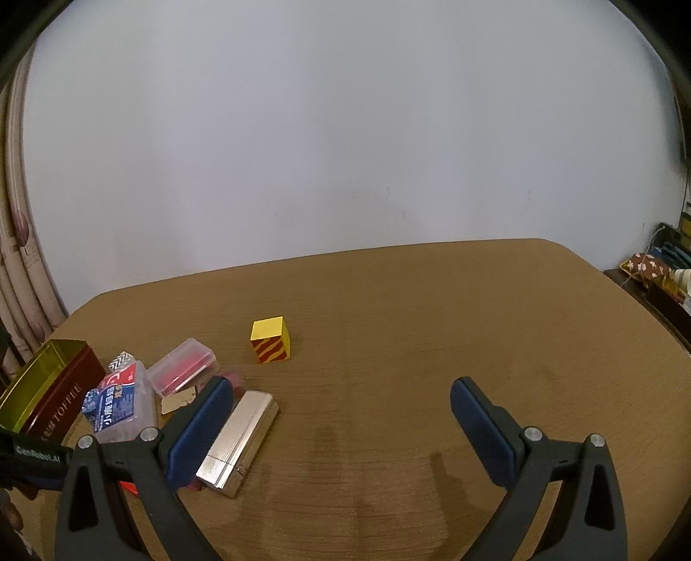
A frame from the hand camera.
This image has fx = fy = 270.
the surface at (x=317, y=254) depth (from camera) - 495 mm
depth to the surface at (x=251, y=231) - 474 mm
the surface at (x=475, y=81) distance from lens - 320 mm
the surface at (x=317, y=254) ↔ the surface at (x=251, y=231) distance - 134 mm
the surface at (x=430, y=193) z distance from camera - 434 mm
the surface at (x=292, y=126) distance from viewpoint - 381 mm
